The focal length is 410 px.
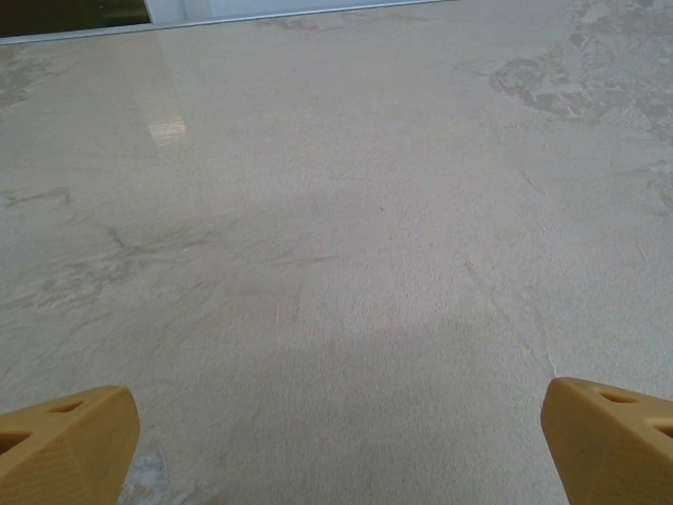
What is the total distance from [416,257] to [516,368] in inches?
2.58

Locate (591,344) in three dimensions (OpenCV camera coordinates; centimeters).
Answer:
(10.9, 4.0, 17.0)

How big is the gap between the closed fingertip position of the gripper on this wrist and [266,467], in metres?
0.069

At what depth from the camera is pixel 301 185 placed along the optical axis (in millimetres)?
231

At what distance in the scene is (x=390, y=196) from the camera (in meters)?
0.225

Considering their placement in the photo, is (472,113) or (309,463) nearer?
(309,463)

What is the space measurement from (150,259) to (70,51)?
0.246 meters

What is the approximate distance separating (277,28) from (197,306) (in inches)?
10.76

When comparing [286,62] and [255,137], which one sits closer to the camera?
[255,137]

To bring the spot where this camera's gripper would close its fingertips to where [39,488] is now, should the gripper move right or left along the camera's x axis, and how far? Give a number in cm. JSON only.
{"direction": "left", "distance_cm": 4.8}

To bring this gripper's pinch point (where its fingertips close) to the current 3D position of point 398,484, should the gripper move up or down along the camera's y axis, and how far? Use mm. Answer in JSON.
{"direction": "down", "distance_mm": 46}

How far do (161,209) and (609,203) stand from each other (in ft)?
0.796

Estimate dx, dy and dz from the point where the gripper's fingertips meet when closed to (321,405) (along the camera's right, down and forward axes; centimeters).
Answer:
(-0.5, 2.5, 6.2)

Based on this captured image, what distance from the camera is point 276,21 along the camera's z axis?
359 mm

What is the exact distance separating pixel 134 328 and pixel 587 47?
0.383 meters

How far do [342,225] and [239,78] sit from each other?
162mm

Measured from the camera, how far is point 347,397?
0.519 feet

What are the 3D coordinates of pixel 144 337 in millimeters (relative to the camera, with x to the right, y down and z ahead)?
(-80, 37, 174)

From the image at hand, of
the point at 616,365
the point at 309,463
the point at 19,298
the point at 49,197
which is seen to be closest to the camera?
the point at 309,463

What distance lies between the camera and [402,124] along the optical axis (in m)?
0.265

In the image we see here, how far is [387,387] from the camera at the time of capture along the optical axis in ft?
0.525

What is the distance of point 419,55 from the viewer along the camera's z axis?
12.65 inches

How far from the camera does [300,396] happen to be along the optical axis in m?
0.158

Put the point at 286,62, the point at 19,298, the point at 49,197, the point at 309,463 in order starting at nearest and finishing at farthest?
the point at 309,463 < the point at 19,298 < the point at 49,197 < the point at 286,62

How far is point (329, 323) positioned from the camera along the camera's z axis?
178 mm

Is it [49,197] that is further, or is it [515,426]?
[49,197]

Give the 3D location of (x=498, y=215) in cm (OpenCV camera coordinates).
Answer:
(8.8, -1.8, 21.6)
